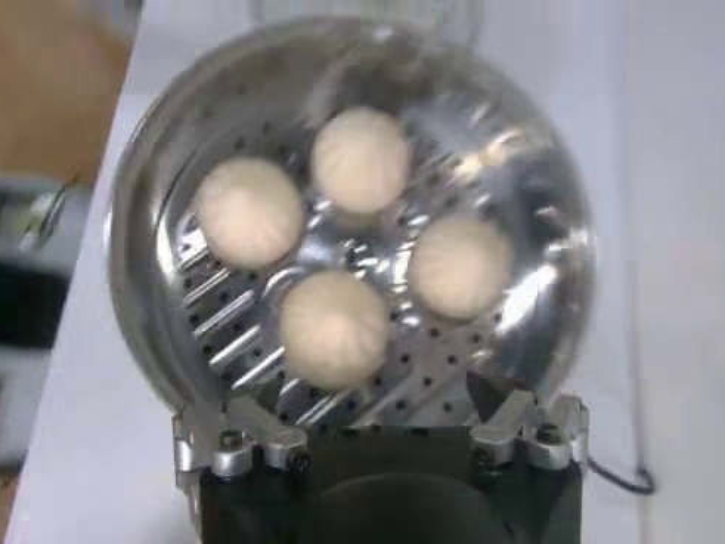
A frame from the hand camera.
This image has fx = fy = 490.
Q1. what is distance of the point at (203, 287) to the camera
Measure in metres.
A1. Approx. 0.346 metres

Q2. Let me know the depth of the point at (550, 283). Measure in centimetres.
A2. Approx. 32.4 centimetres

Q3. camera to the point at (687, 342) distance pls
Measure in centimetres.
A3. Approx. 53.4 centimetres

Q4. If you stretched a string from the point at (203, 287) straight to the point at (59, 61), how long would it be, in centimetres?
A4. Approx. 131.1 centimetres

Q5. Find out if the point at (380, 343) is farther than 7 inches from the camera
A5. Yes

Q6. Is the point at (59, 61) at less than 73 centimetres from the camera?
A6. No

